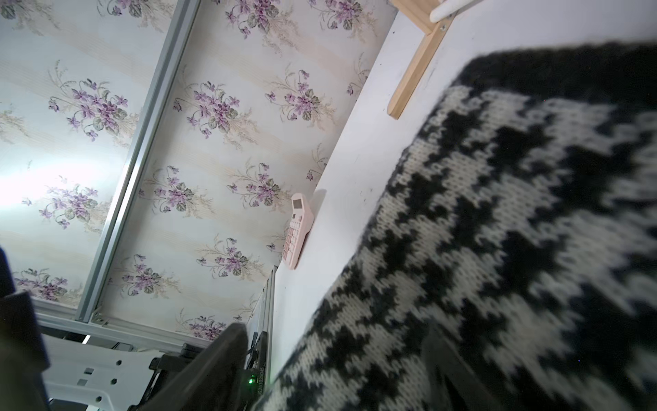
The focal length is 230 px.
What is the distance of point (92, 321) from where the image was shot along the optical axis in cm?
57.3

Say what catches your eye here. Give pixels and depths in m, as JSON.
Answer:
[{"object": "pink calculator", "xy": [297, 231], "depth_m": 0.457}]

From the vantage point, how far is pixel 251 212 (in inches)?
24.21

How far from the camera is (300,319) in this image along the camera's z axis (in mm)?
330

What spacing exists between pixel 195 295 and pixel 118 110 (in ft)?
1.499

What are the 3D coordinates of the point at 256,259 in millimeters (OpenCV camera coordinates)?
(-210, 144, 650)

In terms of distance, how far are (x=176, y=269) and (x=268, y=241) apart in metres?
0.247

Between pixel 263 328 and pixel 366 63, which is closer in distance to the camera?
pixel 263 328

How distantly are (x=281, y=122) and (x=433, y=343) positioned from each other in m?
0.569

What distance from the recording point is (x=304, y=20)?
530 millimetres

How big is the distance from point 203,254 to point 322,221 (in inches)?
15.52

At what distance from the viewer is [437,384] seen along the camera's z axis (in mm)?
74

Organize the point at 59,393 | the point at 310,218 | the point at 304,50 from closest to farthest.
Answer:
the point at 59,393 < the point at 310,218 < the point at 304,50

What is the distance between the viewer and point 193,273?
0.625m

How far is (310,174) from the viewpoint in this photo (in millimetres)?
620

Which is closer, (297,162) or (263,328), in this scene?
(263,328)

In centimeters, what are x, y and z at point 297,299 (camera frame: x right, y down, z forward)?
(-5.4, 14.4, 37.4)

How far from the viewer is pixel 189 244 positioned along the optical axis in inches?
23.69
